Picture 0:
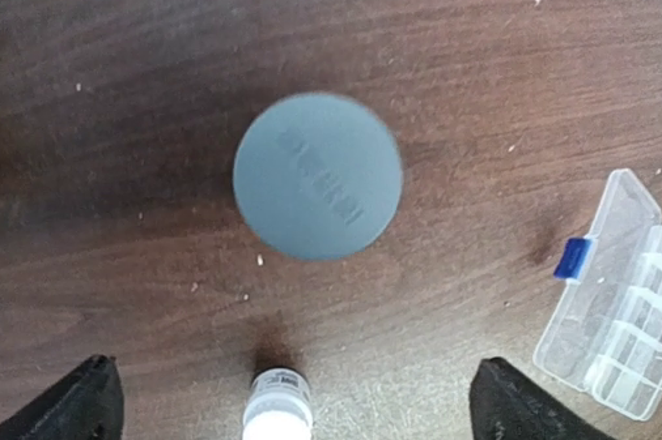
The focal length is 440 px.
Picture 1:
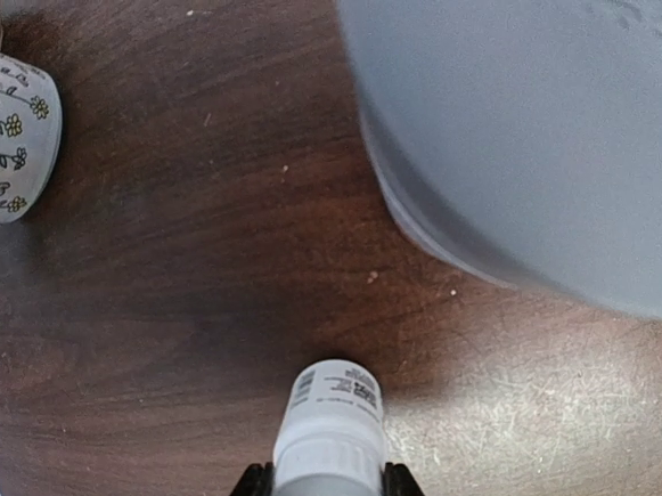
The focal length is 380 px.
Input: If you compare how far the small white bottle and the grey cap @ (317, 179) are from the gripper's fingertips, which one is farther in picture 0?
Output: The small white bottle.
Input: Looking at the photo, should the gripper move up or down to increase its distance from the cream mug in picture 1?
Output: Down.
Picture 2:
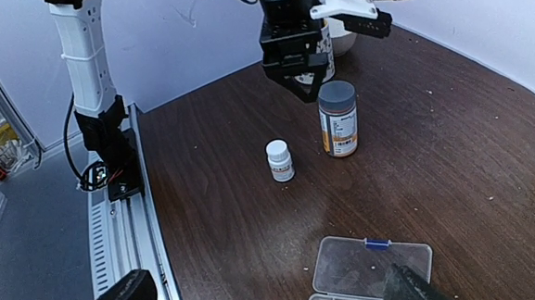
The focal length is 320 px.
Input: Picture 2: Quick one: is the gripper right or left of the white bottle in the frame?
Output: Left.
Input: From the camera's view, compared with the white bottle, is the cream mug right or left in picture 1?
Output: Left.
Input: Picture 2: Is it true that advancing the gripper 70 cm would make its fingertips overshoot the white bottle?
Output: Yes.
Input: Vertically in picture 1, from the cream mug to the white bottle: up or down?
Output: Down.
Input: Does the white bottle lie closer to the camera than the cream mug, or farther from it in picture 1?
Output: Closer.
